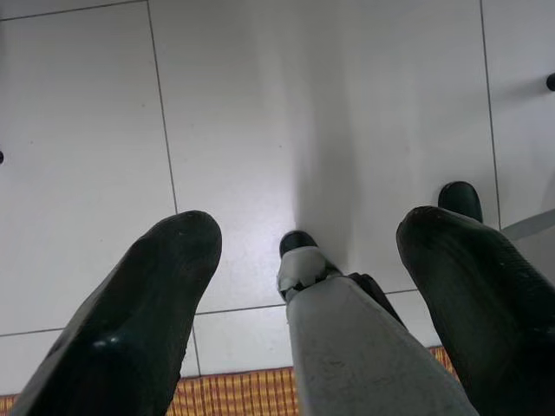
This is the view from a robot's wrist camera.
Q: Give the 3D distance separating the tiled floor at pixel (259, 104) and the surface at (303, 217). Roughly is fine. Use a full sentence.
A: Measured point to point, the tiled floor at pixel (259, 104) and the surface at (303, 217) are 21 cm apart.
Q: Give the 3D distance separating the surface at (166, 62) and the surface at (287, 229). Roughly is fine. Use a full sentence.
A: Measured point to point, the surface at (166, 62) and the surface at (287, 229) are 37 cm apart.
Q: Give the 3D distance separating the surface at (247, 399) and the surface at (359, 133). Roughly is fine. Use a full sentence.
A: Measured point to point, the surface at (247, 399) and the surface at (359, 133) are 54 cm apart.
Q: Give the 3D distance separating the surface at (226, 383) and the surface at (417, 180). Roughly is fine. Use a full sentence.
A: Measured point to point, the surface at (226, 383) and the surface at (417, 180) are 52 cm apart.
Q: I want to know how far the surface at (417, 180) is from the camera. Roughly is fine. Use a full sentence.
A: Measured from the camera, the surface at (417, 180) is 62 cm away.
